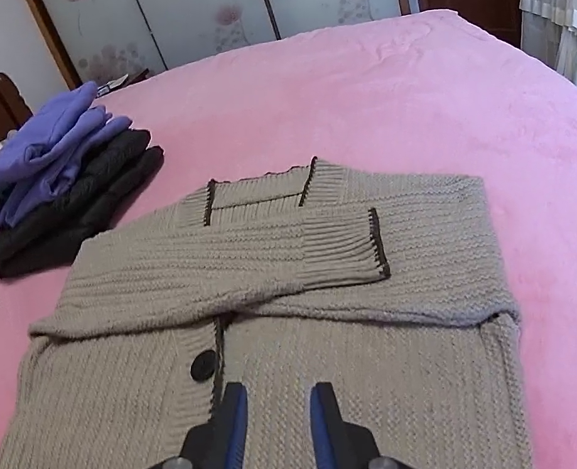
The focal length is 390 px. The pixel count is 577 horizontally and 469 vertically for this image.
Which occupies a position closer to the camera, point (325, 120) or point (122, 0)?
point (325, 120)

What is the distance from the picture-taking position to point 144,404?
288mm

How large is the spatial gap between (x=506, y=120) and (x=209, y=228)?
450mm

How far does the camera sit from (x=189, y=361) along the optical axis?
0.31 meters

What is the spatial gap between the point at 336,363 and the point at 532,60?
2.642 feet

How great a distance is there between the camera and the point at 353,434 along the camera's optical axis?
3.20 inches

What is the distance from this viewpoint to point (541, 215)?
339 millimetres

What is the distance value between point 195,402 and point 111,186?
0.41 m

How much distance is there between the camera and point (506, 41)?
2278mm

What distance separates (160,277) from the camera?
40.6cm

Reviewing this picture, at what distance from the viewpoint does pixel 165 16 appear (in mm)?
1897

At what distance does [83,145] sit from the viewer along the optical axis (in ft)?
1.82

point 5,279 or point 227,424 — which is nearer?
point 227,424

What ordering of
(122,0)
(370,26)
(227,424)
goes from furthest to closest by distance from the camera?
(122,0), (370,26), (227,424)

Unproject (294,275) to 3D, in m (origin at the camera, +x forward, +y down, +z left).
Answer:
(0.360, 0.038, -0.005)

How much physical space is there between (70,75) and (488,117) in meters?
2.52

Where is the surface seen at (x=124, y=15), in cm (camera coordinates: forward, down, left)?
(188.6, -135.5, 94.9)

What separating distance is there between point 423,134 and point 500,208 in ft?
0.62

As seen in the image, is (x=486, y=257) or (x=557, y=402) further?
(x=486, y=257)

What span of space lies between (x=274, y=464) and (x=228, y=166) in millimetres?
456

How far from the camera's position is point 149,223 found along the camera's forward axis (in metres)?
0.51

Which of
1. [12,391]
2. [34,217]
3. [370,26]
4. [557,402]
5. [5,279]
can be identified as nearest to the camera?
[557,402]

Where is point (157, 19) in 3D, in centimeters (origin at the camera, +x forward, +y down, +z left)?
(191.2, -129.4, 74.0)
